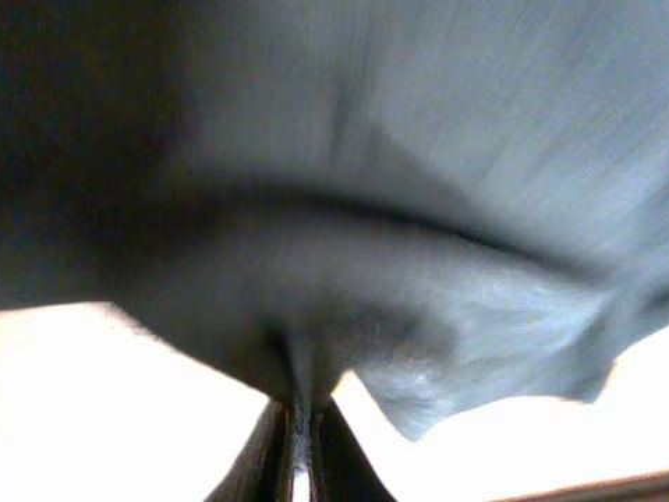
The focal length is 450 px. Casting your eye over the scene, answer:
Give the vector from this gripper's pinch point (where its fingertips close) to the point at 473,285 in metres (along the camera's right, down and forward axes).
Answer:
(0.047, -0.024, 0.038)

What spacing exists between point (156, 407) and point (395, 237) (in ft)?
0.27

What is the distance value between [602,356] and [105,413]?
17.5 cm

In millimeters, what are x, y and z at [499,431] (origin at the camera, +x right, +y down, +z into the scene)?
(70, 77, 197)

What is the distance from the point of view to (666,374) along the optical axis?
204 mm

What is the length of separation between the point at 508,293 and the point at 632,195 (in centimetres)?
4.2

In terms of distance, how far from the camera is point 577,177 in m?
0.12

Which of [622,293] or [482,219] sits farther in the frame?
[622,293]

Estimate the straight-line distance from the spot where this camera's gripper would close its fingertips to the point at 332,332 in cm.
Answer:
3.9

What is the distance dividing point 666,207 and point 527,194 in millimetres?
45

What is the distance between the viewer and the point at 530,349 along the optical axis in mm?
162

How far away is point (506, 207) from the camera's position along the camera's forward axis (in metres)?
0.12

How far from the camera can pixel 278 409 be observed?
0.266ft

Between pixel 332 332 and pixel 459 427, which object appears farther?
pixel 459 427

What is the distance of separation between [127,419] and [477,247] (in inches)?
4.32

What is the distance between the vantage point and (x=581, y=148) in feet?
0.38

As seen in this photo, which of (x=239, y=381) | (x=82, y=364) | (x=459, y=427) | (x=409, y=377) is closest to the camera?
(x=82, y=364)

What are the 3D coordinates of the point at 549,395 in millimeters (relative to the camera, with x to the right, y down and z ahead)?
(87, 58, 188)

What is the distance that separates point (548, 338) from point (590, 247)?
38 mm

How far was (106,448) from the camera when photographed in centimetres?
12.9

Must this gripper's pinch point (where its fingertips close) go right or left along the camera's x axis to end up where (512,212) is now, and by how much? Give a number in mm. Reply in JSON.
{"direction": "right", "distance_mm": 54}

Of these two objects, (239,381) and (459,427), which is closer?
(239,381)

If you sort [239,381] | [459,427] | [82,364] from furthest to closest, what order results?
[459,427], [239,381], [82,364]

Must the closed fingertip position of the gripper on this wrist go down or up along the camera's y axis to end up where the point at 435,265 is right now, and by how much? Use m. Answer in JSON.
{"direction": "up", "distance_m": 0.030}

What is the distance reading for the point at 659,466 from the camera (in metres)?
0.28

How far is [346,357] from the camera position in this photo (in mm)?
139

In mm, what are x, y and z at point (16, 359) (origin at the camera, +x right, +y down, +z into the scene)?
(-74, 25, 100)
